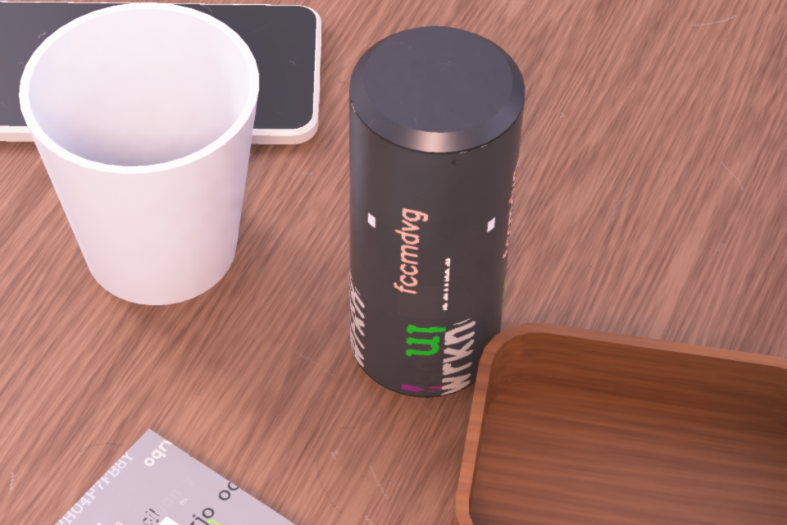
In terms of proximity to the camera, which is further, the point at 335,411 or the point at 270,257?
the point at 270,257

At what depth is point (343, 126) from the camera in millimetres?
706

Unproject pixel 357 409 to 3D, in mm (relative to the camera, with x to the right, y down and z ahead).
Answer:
(-12, 51, 621)

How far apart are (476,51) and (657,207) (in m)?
0.164

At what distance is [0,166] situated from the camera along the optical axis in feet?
2.263

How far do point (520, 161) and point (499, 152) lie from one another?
16.3 cm

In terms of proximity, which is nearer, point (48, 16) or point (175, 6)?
point (175, 6)

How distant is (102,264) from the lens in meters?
0.634

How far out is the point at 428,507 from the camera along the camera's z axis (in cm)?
59.7

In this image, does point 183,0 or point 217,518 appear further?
point 183,0

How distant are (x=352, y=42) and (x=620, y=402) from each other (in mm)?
204

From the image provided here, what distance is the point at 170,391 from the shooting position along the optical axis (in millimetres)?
625

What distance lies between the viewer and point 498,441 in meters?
0.610

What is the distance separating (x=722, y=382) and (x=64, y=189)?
23.2 cm

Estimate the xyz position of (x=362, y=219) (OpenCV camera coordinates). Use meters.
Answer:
(-0.010, -0.014, 0.564)

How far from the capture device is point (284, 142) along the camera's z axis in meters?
0.696

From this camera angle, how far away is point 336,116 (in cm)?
70.9

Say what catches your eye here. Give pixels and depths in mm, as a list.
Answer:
- can [430,204]: 540 mm
